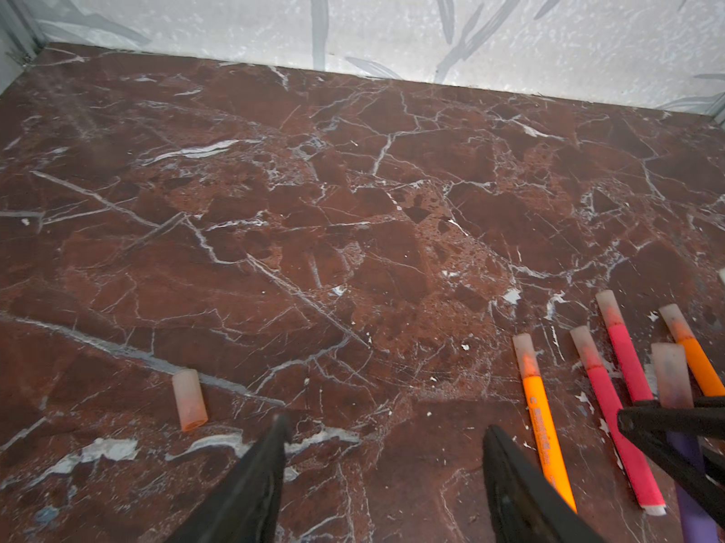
Can you tell if the point at x=125, y=216 is more than 100 mm away from the camera? Return a boolean. true
Depth estimate for the point at x=243, y=321, please. (in millimetres) A rough figure will do. About 261 mm.
Which one is deeper in the image, the point at x=273, y=383 or the point at x=25, y=205? The point at x=25, y=205 is further away.
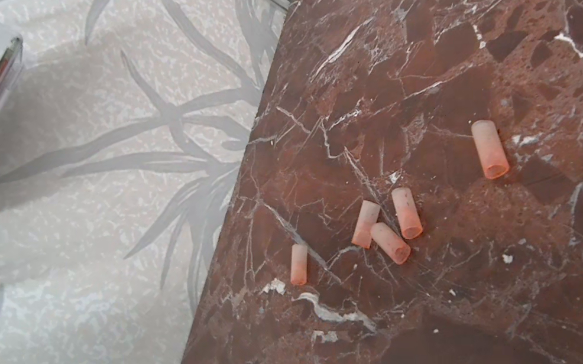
Can you tell if the point at x=110, y=356 is more than 1500 mm away from the camera? Return a boolean. false
Depth estimate for the point at x=291, y=163, please. (in millimetres) A rough figure will do. About 515 mm.
Which one is deeper in the image, the point at x=388, y=309 or the point at x=469, y=260? The point at x=388, y=309 is further away.
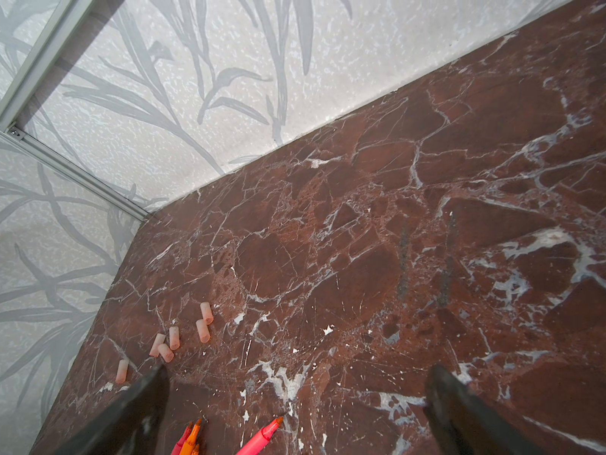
Can you tell if the point at x=221, y=359 is more than 200 mm away from the camera? Return a boolean. true
Depth estimate for the point at x=97, y=56, please. (in millimetres) A rough figure will do. About 507 mm.
Which one is deeper in the image, the point at x=214, y=76 or the point at x=449, y=422? The point at x=214, y=76 is further away.
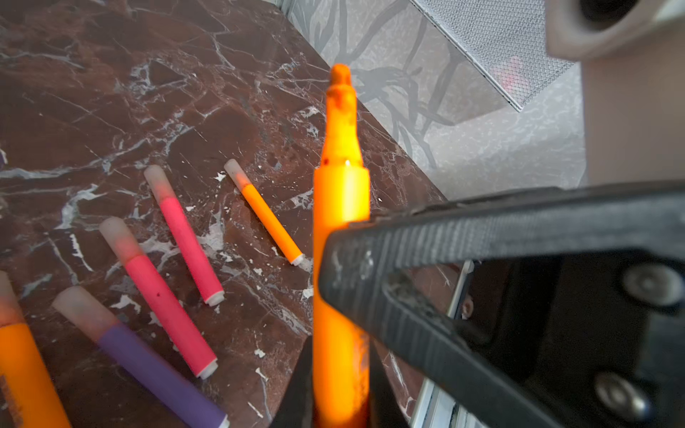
Can you tell if the point at x=334, y=22 is more than 300 mm away from the camera? Return a boolean. true
Depth estimate for the point at x=418, y=182, please. (in millimetres) A rough figure will do. About 510 mm.
Which one is deeper in the image, the point at x=569, y=174 or the point at x=213, y=344? The point at x=569, y=174 is further away.
